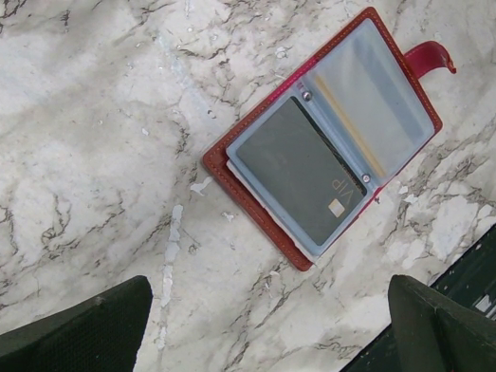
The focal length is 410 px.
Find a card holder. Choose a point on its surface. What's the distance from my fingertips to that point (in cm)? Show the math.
Where the fingertips would meet: at (269, 284), depth ≈ 14.9 cm
Card holder: at (303, 161), depth ≈ 26.5 cm
Forward = object depth − fingertip depth = 26.5 − 14.9 = 11.6 cm
Right of the fingertips ≈ 1.7 cm
Down from the fingertips ≈ -6.4 cm
Total distance = √(forward² + right² + down²) = √(11.6² + 1.7² + (-6.4)²) = 13.4 cm
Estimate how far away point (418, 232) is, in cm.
32.8
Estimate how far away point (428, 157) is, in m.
0.32
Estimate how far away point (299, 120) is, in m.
0.26
